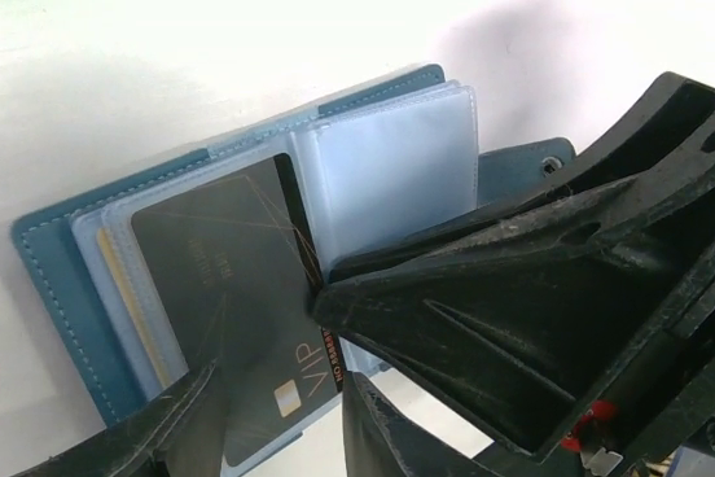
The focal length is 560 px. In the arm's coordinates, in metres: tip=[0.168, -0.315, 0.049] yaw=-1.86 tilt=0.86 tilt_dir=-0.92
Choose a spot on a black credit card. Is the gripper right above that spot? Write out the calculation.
Black credit card: pixel (224, 236)
Going straight down, the gripper lands at: (229, 352)
Error right in the image: about -0.001 m
Error up in the image: about 0.035 m
Image right, in the arm's axes = (cos(yaw), sin(yaw)) = (cos(-1.86), sin(-1.86)) = (-0.285, -0.958)
Image up, in the arm's axes = (-sin(yaw), cos(yaw)) = (0.958, -0.285)
Move = error right * image right + error up * image up = -0.001 * (-0.285, -0.958) + 0.035 * (0.958, -0.285) = (0.034, -0.009) m
Target = tip + move = (0.168, -0.315) + (0.034, -0.009) = (0.202, -0.324) m
Length of the move = sqrt(0.034^2 + (-0.009)^2) = 0.035 m
Lined up (within 0.02 m)? 0.035 >= 0.02, so no
